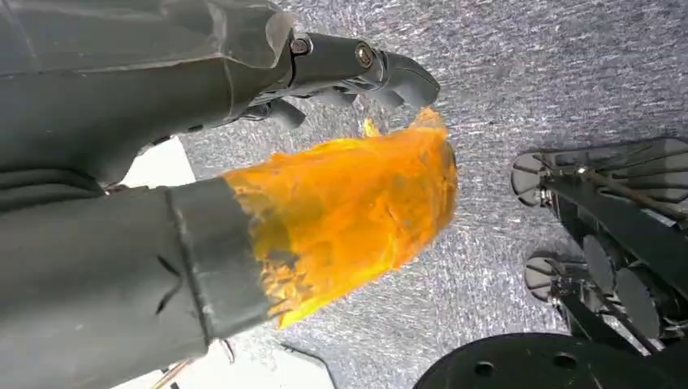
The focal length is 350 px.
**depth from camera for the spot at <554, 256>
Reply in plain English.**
Roughly 593 millimeters.

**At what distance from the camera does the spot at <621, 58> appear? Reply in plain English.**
Looks like 444 millimeters.

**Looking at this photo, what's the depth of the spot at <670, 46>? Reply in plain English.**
Estimated at 414 millimeters.

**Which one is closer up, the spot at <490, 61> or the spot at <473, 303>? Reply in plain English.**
The spot at <490, 61>, by the look of it.

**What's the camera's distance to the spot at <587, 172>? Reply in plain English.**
It's roughly 470 millimeters from the lens.

